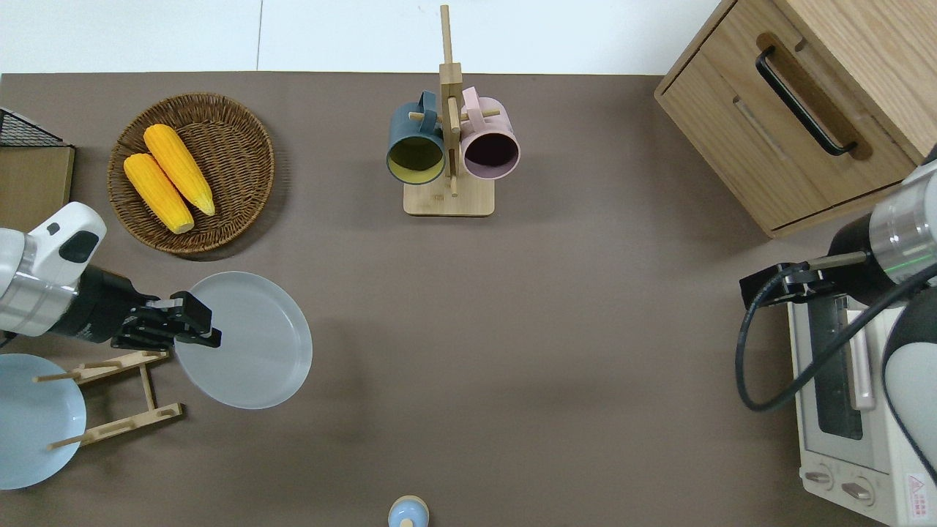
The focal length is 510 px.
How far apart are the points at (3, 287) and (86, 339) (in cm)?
9.8
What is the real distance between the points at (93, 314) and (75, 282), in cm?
3.4
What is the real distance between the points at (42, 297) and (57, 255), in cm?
3.9
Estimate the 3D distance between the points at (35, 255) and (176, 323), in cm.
15.6
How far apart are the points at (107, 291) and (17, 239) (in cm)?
8.5
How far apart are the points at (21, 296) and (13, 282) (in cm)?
1.4
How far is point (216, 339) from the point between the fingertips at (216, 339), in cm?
1.8
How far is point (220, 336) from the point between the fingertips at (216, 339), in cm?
1.9
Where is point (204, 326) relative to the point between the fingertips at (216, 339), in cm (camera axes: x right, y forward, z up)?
0.0, -2.8, 2.1
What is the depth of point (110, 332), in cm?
51.1
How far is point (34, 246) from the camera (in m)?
0.46
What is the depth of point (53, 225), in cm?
47.4
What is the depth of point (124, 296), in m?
0.52
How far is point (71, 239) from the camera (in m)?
0.46
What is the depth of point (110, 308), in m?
0.50
